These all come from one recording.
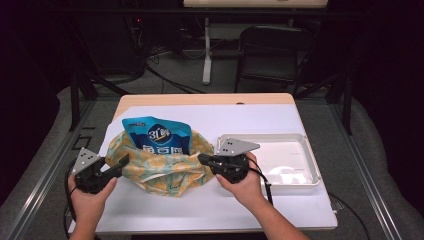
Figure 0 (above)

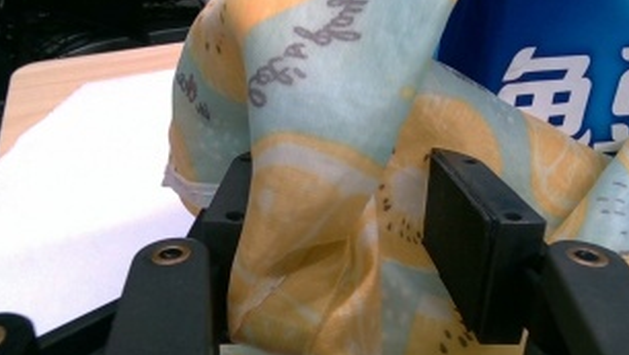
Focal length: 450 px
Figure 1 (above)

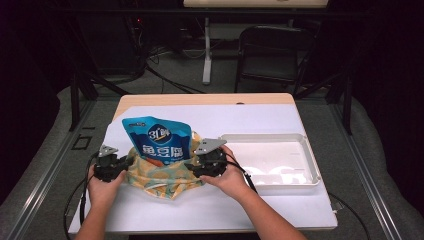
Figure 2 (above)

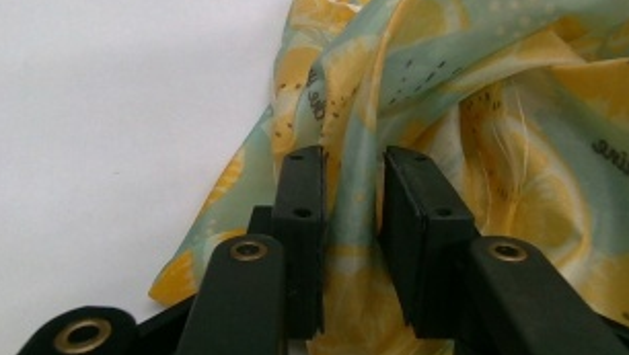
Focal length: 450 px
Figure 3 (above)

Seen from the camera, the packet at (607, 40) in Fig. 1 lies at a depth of 5.1 inches.
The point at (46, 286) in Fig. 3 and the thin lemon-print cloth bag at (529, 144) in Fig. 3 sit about 5.3 inches from each other.
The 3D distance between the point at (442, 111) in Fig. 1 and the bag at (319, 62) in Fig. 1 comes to 1.8 inches.
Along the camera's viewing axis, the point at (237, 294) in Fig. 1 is 3.2 inches out.
